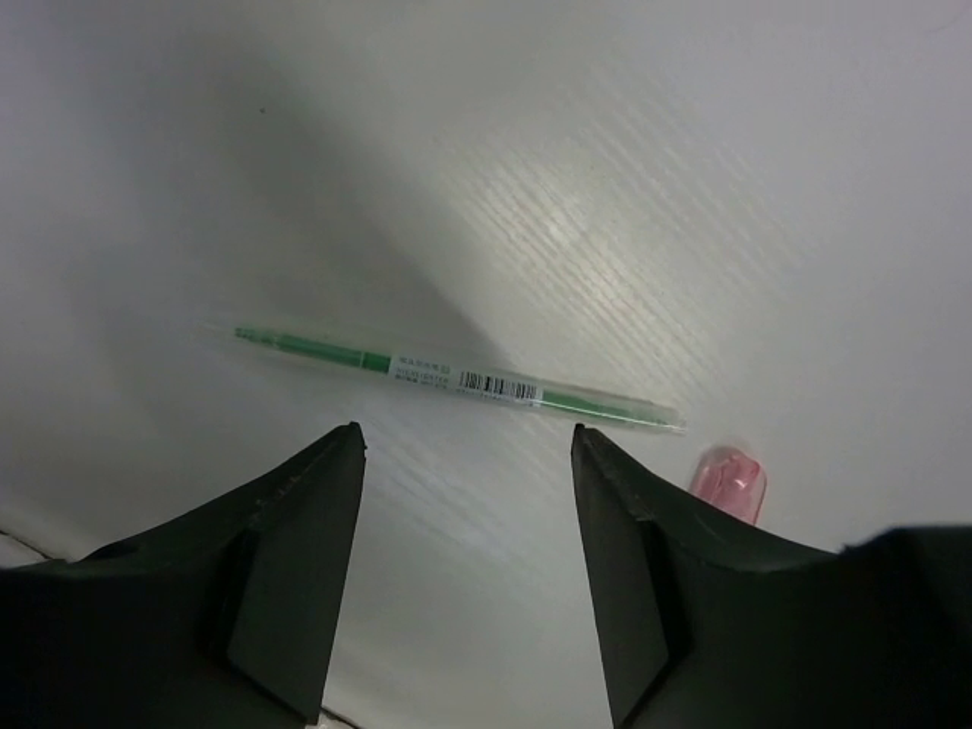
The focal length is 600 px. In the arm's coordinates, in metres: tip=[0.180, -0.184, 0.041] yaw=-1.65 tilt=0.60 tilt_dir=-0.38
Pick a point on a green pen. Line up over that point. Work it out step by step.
Green pen: at (480, 383)
Spot straight below the gripper: (443, 386)
Error right in the image ≈ 0.012 m
Error up in the image ≈ 0.000 m
Image right, in the arm's axes = (cos(yaw), sin(yaw)) = (cos(-1.65), sin(-1.65)) = (-0.079, -0.997)
Image up, in the arm's axes = (-sin(yaw), cos(yaw)) = (0.997, -0.079)
Move = error right · image right + error up · image up = 0.012 · (-0.079, -0.997) + 0.000 · (0.997, -0.079) = (-0.001, -0.012) m
New position = tip + move = (0.180, -0.184) + (-0.001, -0.012) = (0.179, -0.196) m
Length of the move = √((-0.001)² + (-0.012)²) = 0.012 m
Lined up before moving (within 0.02 m)? 0.012 < 0.02, so yes
